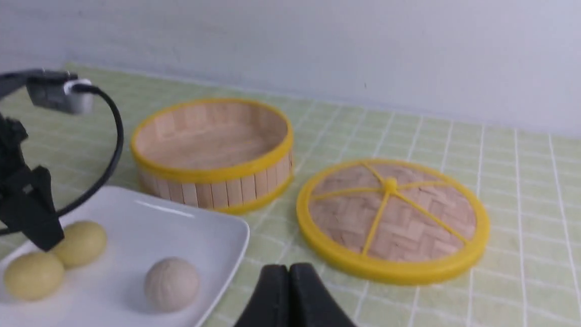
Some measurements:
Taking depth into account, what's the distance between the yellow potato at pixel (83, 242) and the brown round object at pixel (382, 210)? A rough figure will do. 334 mm.
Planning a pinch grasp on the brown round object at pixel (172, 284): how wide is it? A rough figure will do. 52 mm.
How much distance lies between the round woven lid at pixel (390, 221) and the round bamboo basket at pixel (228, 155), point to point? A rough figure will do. 248 mm.
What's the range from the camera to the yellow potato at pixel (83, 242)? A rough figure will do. 494 mm.
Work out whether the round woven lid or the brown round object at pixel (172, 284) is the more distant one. The round woven lid.
